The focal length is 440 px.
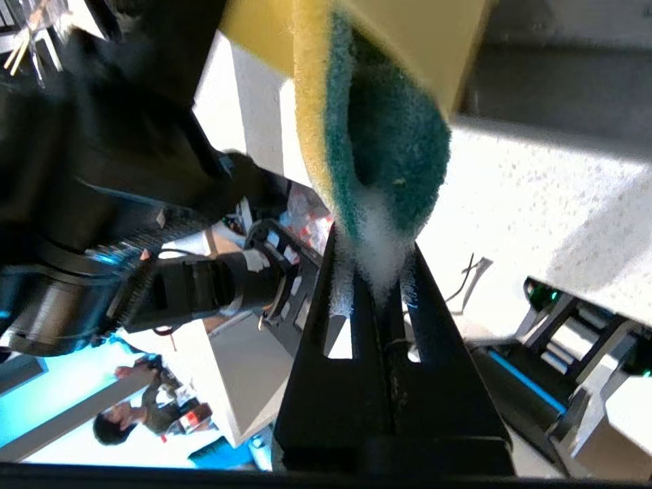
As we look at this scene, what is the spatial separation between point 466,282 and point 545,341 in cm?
33.3

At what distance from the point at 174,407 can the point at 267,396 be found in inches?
14.92

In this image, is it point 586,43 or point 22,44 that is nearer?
point 586,43

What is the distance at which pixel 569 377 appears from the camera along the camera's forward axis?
2.755 ft

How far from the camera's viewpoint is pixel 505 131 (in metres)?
0.28

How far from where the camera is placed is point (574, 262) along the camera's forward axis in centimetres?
27.9

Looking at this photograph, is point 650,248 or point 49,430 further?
point 49,430

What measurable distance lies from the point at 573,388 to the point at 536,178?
70.1cm

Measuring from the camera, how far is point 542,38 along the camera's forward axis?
42.8 centimetres

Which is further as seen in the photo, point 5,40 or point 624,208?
point 5,40

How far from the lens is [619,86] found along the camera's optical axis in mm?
373

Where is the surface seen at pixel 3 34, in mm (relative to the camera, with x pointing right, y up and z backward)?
(-719, 468, -977)

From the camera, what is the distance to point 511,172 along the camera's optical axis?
28.5cm

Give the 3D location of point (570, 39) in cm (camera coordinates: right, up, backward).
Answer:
(23.0, 19.4, -41.0)

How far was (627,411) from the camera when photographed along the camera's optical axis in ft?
3.24

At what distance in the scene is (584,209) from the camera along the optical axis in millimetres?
259

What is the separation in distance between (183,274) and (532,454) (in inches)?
16.18
